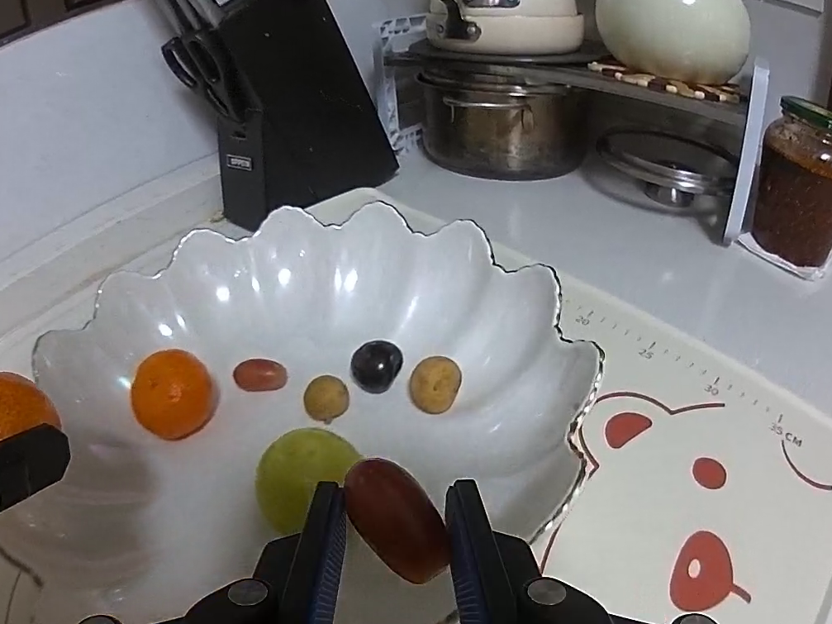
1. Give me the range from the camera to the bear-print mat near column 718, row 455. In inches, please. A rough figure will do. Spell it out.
nine inches
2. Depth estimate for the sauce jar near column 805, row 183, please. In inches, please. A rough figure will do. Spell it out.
twelve inches
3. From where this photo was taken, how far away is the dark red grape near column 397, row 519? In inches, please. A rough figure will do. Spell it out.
four inches
